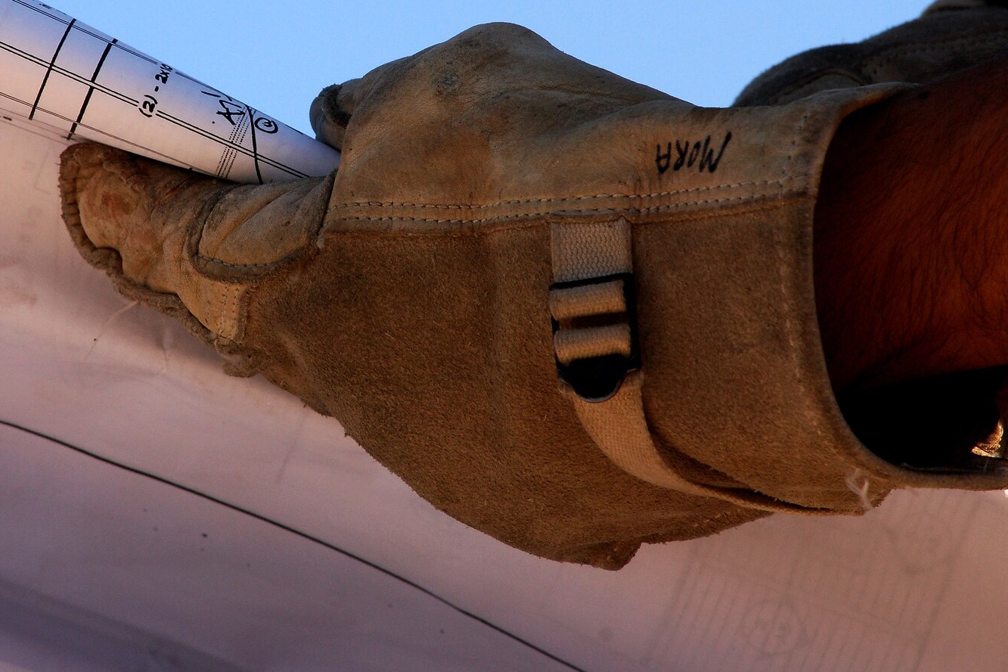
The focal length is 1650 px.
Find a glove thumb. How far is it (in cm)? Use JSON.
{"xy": [183, 232], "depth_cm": 46.4}
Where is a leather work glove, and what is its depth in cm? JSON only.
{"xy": [529, 297], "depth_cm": 36.5}
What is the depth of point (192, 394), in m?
0.513
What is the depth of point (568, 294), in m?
0.350
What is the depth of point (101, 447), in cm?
50.5
